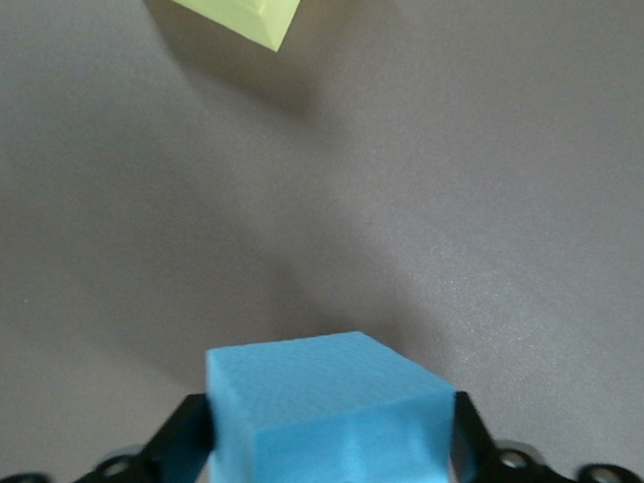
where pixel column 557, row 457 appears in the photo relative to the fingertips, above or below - Below.
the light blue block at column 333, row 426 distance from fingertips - 5.9 cm.
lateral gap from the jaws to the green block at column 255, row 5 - 2.0 cm to the left.
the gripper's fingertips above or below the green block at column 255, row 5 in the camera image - Below.
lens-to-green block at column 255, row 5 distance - 12.9 cm.
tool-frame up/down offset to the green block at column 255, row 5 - 13.4 cm up.
